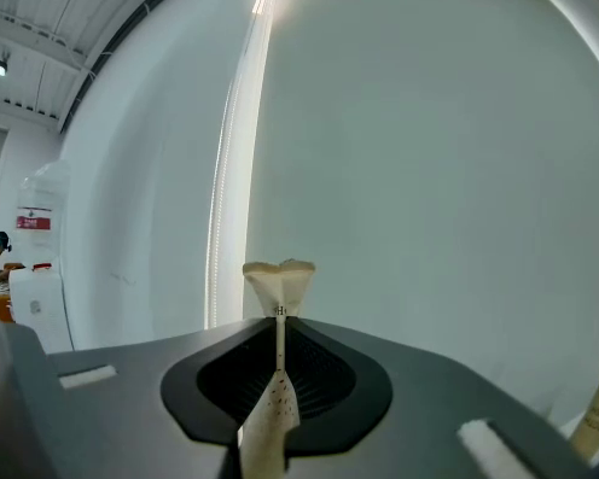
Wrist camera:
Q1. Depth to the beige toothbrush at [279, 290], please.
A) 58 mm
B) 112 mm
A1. B

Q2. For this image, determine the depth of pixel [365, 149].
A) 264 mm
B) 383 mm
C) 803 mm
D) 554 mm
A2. A

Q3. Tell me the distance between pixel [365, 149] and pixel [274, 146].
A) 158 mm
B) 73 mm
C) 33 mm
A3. A

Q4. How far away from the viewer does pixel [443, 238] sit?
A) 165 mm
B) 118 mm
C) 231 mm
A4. C

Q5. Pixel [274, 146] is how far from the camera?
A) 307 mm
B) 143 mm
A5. A

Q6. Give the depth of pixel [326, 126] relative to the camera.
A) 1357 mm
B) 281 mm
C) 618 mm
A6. B

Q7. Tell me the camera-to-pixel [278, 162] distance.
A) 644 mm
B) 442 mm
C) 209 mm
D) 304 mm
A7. D

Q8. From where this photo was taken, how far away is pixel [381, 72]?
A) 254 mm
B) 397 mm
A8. A

